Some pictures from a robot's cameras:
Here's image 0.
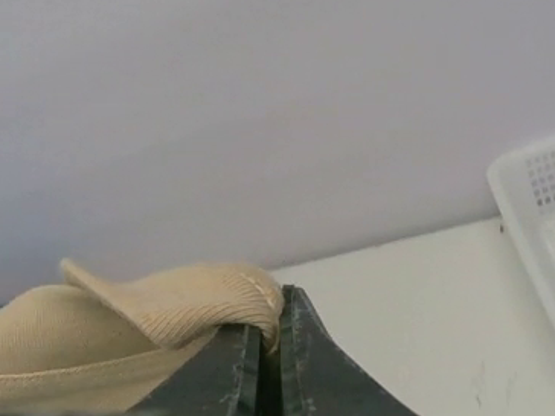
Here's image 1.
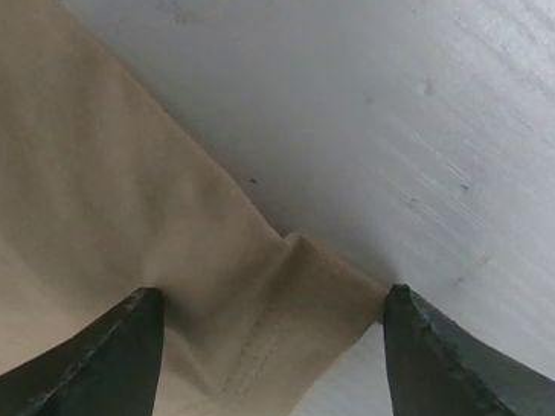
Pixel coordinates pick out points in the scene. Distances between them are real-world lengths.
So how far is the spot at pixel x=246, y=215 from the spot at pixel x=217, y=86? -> About 2.9 centimetres.
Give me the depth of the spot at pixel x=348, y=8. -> About 11.9 centimetres.
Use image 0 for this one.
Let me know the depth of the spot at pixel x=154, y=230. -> About 98.6 centimetres.
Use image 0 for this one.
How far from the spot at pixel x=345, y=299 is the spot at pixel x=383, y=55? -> About 31.6 centimetres.
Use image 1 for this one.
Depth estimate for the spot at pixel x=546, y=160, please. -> About 13.1 centimetres.
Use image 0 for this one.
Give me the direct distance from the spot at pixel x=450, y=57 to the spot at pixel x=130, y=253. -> About 55.6 centimetres.
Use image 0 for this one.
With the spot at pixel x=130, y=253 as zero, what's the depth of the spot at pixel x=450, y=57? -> About -24.9 centimetres.
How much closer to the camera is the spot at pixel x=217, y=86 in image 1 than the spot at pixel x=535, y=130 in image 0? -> 69.1 centimetres.
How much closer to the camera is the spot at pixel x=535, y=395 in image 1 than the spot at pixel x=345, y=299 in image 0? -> 78.6 centimetres.
